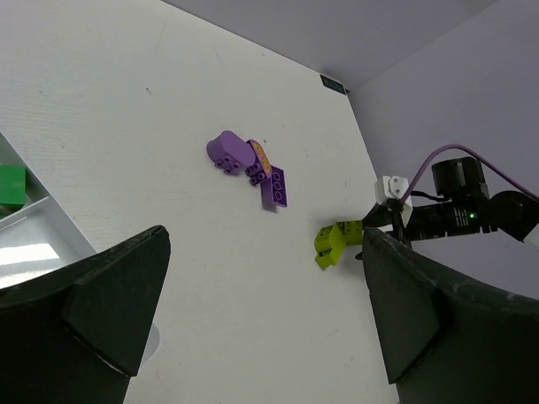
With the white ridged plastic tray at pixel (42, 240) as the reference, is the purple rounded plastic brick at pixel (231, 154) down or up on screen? up
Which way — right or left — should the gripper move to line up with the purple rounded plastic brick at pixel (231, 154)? left
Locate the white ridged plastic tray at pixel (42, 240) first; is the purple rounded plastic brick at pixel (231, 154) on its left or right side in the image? right
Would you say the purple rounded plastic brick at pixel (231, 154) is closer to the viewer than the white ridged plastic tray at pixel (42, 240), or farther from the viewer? farther
